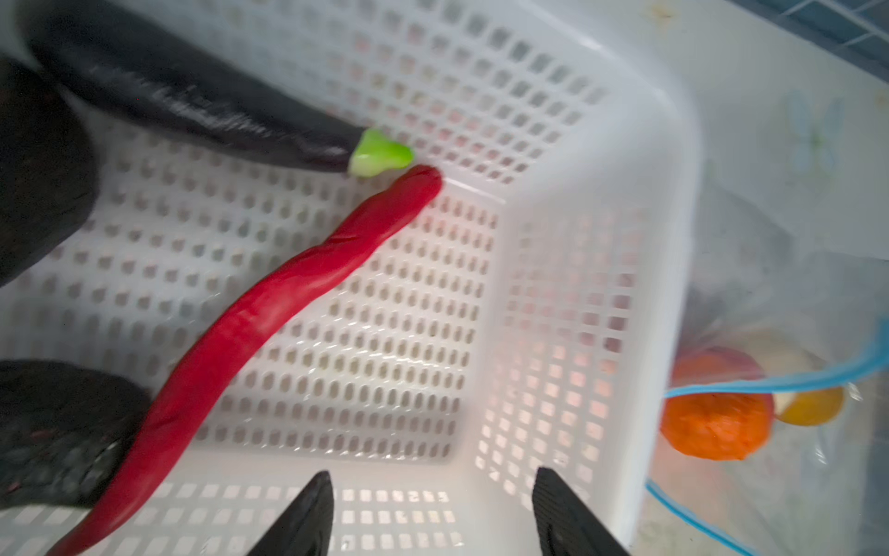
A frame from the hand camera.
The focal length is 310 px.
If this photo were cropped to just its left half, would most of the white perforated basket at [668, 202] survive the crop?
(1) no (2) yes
(1)
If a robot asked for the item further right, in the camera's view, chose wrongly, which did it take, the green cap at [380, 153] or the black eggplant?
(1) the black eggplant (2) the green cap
(1)
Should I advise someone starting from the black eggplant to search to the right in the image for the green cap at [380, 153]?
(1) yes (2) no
(1)
